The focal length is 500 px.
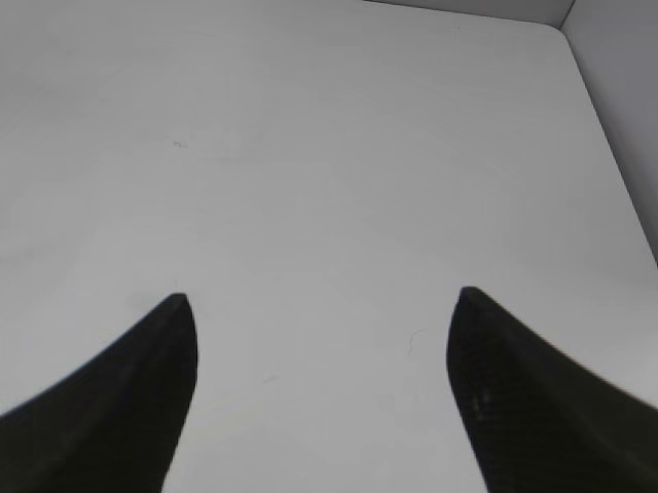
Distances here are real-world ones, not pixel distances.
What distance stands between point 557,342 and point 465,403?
278 millimetres

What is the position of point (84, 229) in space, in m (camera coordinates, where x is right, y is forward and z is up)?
(-0.184, 0.378, -0.001)

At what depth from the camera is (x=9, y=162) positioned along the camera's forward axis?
41.1cm

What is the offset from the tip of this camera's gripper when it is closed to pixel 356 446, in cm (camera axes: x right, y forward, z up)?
(1.6, 18.2, -10.5)

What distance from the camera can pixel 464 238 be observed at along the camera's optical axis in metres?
0.40

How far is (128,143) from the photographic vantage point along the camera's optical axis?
17.09 inches

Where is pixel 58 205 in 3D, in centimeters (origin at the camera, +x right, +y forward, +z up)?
(-20.9, 38.9, 1.7)

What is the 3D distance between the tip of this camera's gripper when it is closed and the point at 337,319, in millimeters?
234

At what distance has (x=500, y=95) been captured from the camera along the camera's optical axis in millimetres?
517

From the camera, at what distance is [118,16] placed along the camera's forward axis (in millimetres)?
542

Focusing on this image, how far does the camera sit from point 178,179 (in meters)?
0.41

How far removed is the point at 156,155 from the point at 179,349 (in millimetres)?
355

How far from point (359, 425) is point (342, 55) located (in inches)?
14.88

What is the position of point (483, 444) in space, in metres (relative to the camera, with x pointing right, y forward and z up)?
(0.031, 0.104, -0.044)

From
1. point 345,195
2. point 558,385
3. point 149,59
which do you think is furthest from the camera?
point 149,59

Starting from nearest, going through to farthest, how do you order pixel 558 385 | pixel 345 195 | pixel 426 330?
pixel 558 385
pixel 426 330
pixel 345 195

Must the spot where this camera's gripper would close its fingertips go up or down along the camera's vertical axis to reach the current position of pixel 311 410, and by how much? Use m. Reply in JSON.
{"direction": "down", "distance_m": 0.088}

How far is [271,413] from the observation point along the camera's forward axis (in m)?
0.31

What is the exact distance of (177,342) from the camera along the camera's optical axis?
0.339 feet

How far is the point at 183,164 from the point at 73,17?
0.25 m

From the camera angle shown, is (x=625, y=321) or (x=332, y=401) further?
(x=625, y=321)

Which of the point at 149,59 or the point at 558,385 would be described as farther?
the point at 149,59

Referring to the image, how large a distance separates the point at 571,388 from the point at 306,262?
0.30 m

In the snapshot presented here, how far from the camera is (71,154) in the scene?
16.59 inches

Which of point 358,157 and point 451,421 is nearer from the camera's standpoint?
point 451,421

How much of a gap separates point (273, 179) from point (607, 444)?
14.80 inches

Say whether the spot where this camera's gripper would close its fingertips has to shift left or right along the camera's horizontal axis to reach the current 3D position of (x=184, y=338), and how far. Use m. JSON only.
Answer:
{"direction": "left", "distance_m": 0.030}
